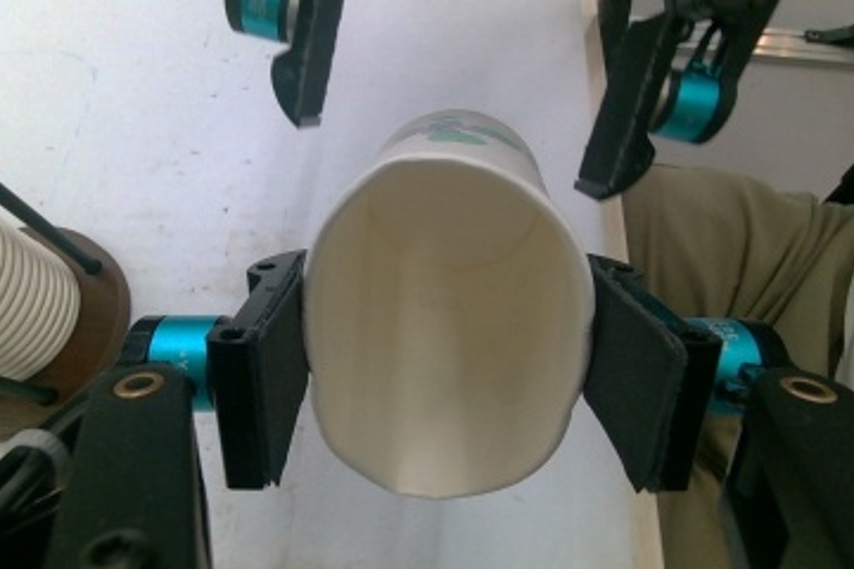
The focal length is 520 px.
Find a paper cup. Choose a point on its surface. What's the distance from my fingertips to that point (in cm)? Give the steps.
Where the fingertips would meet: pixel (438, 318), depth ~ 11.4 cm
Paper cup: pixel (447, 321), depth ~ 11.7 cm
Ahead = object depth - fingertip depth = 11.7 - 11.4 = 0.3 cm
Right of the fingertips ~ 0.2 cm
Down from the fingertips ~ 0.1 cm
Distance = sqrt(ahead**2 + right**2 + down**2) = sqrt(0.3**2 + 0.2**2 + 0.1**2) = 0.4 cm
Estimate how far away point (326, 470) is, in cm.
22.3
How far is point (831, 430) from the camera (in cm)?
6.2
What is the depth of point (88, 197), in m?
0.28
